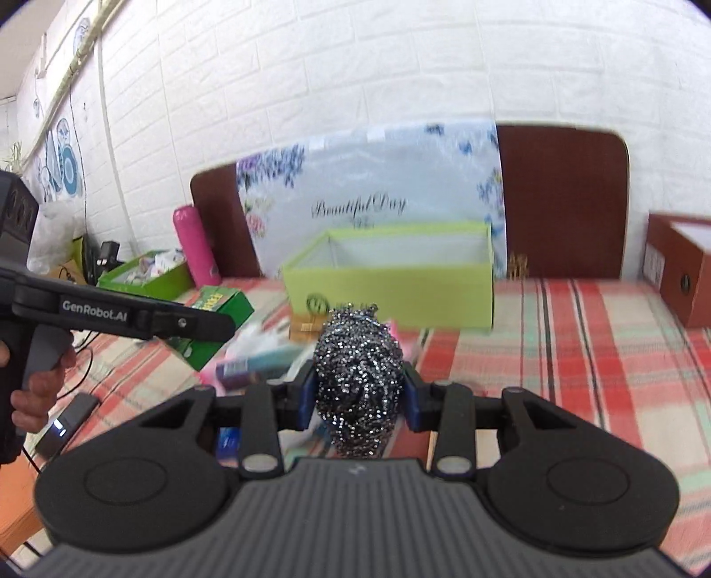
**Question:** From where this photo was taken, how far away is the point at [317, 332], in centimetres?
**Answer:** 41.4

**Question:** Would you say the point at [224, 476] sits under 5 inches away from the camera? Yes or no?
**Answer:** yes

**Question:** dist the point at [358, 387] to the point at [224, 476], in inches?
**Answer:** 2.9

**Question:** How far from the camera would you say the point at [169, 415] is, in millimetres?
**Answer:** 74

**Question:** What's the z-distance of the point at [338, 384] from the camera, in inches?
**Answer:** 4.7

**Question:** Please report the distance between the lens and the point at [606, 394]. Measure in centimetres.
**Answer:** 25.0

